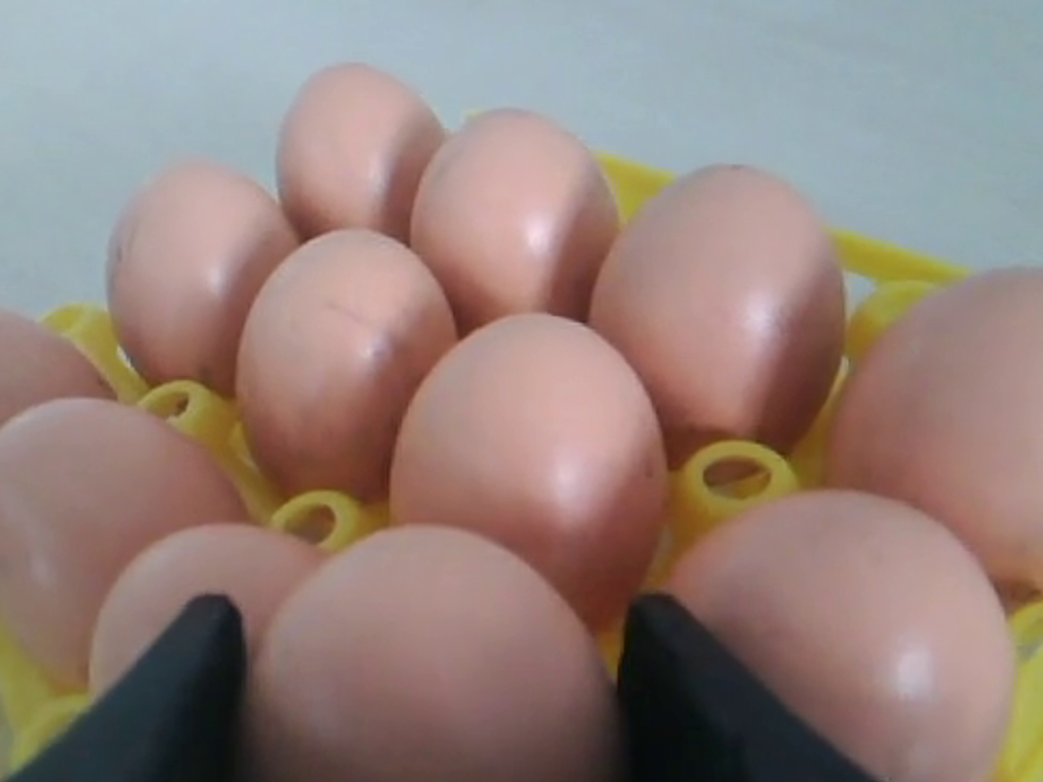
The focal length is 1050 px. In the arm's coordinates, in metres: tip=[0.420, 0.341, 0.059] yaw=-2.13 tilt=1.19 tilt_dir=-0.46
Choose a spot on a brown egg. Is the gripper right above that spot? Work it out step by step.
Brown egg: pixel (428, 736)
Spot straight below the gripper: (437, 671)
Offset right in the picture ≈ 0.005 m
Offset up in the picture ≈ -0.019 m
Picture right, in the arm's axes = (cos(yaw), sin(yaw)) = (cos(-2.13), sin(-2.13)) = (-0.531, -0.848)
Picture up, in the arm's axes = (-sin(yaw), cos(yaw)) = (0.848, -0.531)
Move = offset right · picture right + offset up · picture up = 0.005 · (-0.531, -0.848) + (-0.019) · (0.848, -0.531) = (-0.019, 0.006) m
Goal = tip + move = (0.420, 0.341) + (-0.019, 0.006) = (0.401, 0.347) m
Distance to move = √((-0.019)² + 0.006²) = 0.01992 m
Lined up (within 0.02 m)? 0.01992 < 0.02, so yes
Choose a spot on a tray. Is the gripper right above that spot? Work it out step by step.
Tray: pixel (734, 483)
Spot straight below the gripper: (437, 671)
Offset right in the picture ≈ 0.042 m
Offset up in the picture ≈ 0.048 m
Picture right, in the arm's axes = (cos(yaw), sin(yaw)) = (cos(-2.13), sin(-2.13)) = (-0.531, -0.848)
Picture up, in the arm's axes = (-sin(yaw), cos(yaw)) = (0.848, -0.531)
Move = offset right · picture right + offset up · picture up = 0.042 · (-0.531, -0.848) + 0.048 · (0.848, -0.531) = (0.018, -0.061) m
Goal = tip + move = (0.420, 0.341) + (0.018, -0.061) = (0.438, 0.280) m
Distance to move = √(0.018² + (-0.061)²) = 0.064 m
Lined up (within 0.02 m)? 0.064 ≥ 0.02, so no
